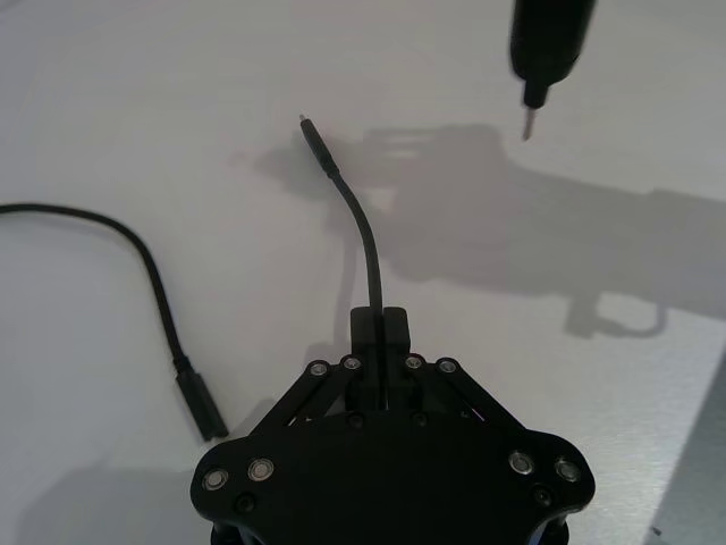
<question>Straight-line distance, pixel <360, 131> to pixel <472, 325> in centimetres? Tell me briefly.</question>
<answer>Looks like 12.5 cm.</answer>
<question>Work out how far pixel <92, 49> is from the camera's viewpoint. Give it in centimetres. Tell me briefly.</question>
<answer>30.5 cm.</answer>
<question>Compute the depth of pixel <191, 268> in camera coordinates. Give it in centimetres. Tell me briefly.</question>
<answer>21.0 cm or so.</answer>
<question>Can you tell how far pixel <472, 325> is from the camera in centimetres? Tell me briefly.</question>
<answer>It's roughly 18.6 cm from the lens.</answer>
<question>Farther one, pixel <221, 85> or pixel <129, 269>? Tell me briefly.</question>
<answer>That would be pixel <221, 85>.</answer>
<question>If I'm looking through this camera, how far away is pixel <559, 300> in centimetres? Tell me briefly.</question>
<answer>Roughly 18.7 cm.</answer>
